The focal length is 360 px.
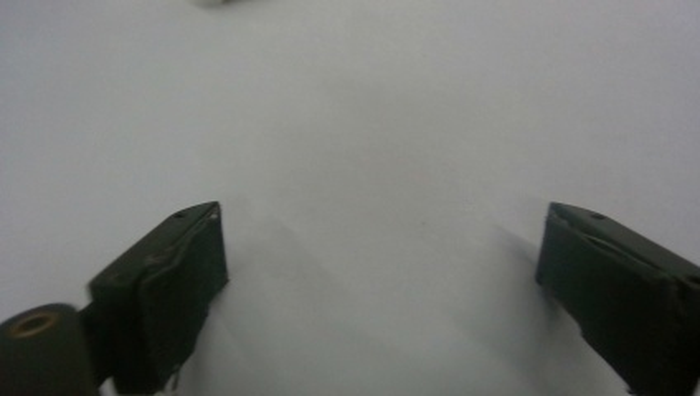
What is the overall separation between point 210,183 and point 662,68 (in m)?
0.174

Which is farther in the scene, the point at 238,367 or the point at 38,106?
the point at 38,106

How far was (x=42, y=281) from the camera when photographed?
0.101 m

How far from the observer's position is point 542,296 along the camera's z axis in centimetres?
10.0

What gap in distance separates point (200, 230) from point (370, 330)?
5.1 cm

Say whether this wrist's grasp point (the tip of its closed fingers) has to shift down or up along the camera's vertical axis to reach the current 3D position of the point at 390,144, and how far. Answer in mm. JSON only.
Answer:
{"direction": "up", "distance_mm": 25}

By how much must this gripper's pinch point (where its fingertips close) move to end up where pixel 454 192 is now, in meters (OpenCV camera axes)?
(0.025, -0.008, 0.002)

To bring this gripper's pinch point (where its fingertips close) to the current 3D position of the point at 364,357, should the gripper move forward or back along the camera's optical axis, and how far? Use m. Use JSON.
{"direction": "back", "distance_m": 0.020}

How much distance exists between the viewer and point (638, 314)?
0.061 m

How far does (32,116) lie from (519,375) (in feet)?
0.587

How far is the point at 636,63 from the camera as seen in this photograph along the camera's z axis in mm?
140

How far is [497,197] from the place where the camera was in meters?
0.113

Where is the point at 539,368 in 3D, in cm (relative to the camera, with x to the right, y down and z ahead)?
(4.9, 4.4, 9.2)

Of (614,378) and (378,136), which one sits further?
(378,136)

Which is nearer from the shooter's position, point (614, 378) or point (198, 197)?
point (614, 378)

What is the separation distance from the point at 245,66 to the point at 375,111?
0.055m

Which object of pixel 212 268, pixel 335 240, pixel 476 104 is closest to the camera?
pixel 212 268

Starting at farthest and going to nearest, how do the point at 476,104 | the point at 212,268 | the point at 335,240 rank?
the point at 476,104 > the point at 335,240 > the point at 212,268

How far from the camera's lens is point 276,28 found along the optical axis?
150mm

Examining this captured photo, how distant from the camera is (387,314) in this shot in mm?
97

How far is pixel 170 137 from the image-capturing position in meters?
0.124

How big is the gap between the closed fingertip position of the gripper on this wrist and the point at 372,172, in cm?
1.6

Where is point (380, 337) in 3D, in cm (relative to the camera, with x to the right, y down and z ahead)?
(0.8, 3.7, 9.5)

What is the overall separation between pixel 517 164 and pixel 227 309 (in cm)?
10.1

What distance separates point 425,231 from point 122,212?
93 millimetres

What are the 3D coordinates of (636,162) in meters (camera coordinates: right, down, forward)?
(0.096, -0.012, 0.119)

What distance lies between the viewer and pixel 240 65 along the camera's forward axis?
140mm
